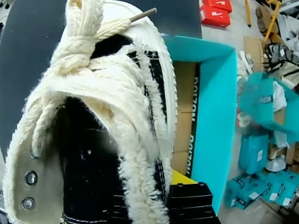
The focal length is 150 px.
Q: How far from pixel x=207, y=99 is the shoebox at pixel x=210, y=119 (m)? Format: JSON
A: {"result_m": 0.046}
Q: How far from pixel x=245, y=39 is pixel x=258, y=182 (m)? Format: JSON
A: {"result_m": 1.567}
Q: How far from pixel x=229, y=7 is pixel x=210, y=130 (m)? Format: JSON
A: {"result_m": 1.441}
